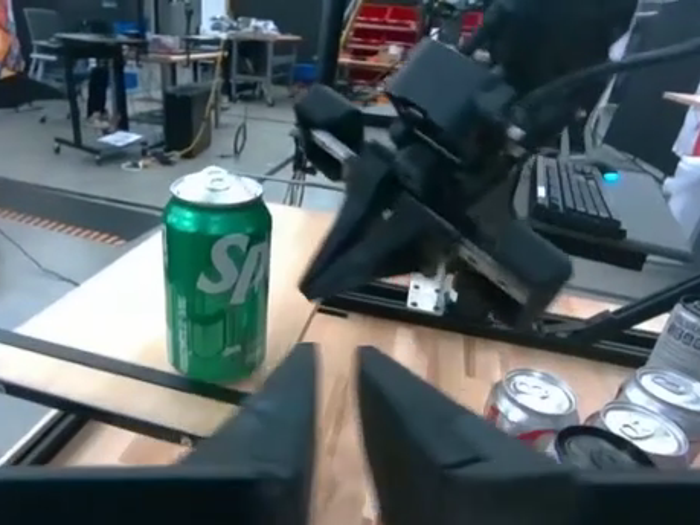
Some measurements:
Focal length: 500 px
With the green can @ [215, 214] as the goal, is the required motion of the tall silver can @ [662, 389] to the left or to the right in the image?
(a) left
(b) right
(a)
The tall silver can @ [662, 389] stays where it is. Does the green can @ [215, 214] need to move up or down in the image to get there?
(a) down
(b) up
(a)
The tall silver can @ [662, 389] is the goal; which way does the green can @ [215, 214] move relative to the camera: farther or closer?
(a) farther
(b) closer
(a)
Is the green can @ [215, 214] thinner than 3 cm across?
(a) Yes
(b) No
(b)
